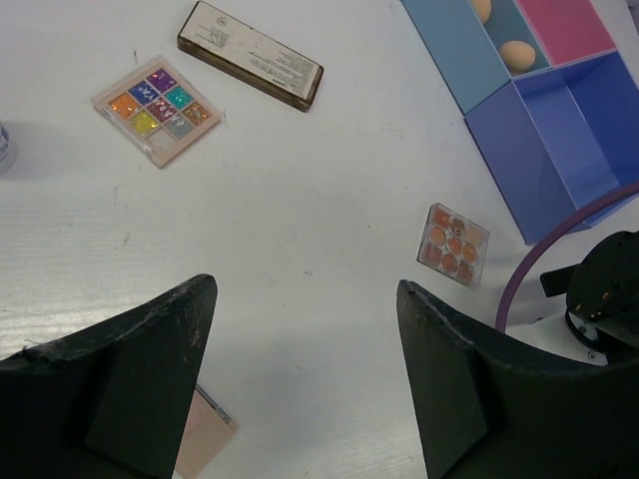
[request] how far past the spot at pixel (487,408) is the spot at pixel (112,129), depth-wise
Answer in inches.
[reply] Approximately 9.2 inches
[request] The spot at pixel (301,85) to the spot at pixel (31,381), how far? Answer in inches.
[reply] Approximately 13.9 inches
[request] From where the camera stands, is the spot at pixel (31,381) or the spot at pixel (373,167) closer?
[reply] The spot at pixel (31,381)
[request] is the camera less than 30 inches away from the spot at pixel (336,359)
[reply] Yes
[request] Does the spot at pixel (301,85) lie farther from the camera than the spot at pixel (210,442)?
[reply] Yes
[request] Report the point-to-point distance between the spot at pixel (487,408) and the spot at pixel (373,167). Answer in inches.
[reply] Approximately 13.3 inches
